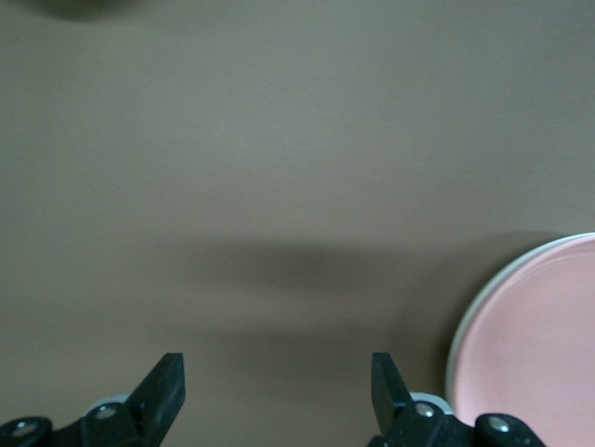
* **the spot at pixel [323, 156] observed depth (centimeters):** 24.2
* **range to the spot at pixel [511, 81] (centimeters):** 23.8
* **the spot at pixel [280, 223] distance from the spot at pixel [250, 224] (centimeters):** 2.0
